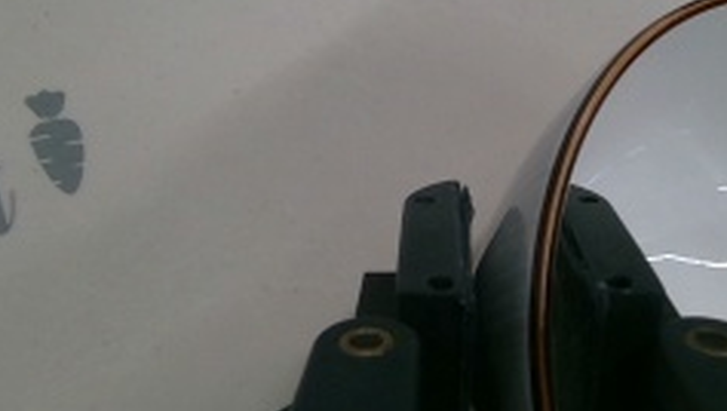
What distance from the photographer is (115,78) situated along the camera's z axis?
0.438ft

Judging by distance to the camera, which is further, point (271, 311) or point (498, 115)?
point (498, 115)

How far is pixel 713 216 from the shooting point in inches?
5.07

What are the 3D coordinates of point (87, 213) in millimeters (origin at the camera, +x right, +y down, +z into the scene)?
(-49, 1, 125)

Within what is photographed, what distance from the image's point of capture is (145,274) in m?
0.12

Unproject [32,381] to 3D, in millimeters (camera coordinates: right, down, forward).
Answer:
(-54, 29, 116)

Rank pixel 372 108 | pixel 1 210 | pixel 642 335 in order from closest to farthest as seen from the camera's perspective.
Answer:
pixel 642 335, pixel 1 210, pixel 372 108

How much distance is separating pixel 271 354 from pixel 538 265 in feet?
0.23

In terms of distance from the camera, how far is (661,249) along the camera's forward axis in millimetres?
133

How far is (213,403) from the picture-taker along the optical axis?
12.1 centimetres

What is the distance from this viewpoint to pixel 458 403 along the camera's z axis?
0.07 metres

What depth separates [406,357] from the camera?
2.62 inches

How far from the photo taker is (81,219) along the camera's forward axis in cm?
12.5

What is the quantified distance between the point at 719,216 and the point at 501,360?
0.08 metres

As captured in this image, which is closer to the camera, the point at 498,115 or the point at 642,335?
the point at 642,335

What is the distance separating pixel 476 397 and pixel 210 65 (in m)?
0.09

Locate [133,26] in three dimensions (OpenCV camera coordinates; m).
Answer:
(-0.045, -0.036, 0.137)

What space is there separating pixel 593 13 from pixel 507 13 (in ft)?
0.08

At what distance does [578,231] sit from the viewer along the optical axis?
0.266 feet

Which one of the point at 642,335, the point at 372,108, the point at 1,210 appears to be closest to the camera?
the point at 642,335

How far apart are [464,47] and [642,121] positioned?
2.13 inches

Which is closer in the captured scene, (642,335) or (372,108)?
(642,335)
